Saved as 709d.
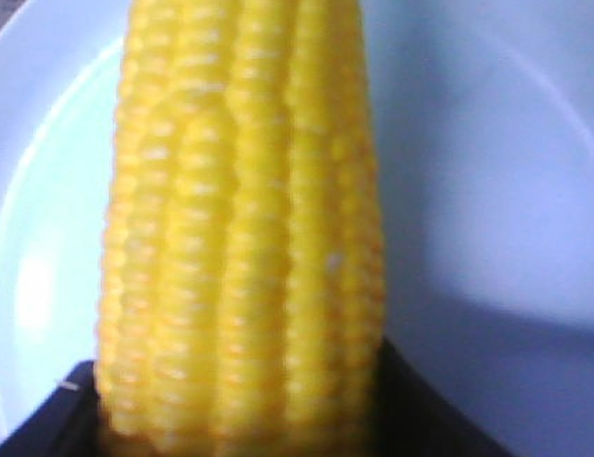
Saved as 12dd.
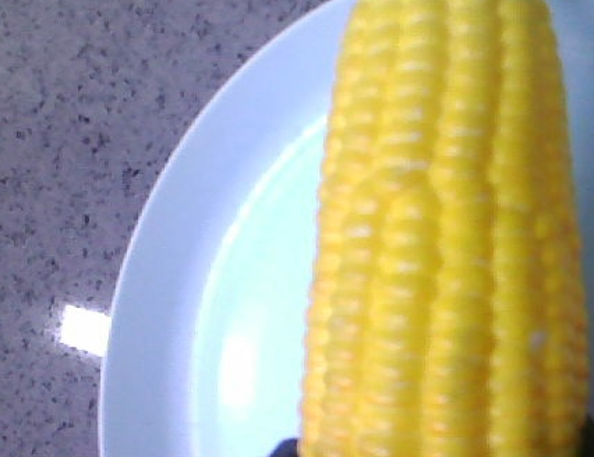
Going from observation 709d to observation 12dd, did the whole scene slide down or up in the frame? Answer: Down
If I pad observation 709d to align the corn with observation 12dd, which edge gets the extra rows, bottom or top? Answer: Top
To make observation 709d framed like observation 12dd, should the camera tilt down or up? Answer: Up
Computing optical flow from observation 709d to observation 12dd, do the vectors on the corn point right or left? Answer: Right
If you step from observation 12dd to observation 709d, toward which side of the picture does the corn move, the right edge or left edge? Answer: Left edge
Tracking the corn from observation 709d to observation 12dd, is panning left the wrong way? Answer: Yes
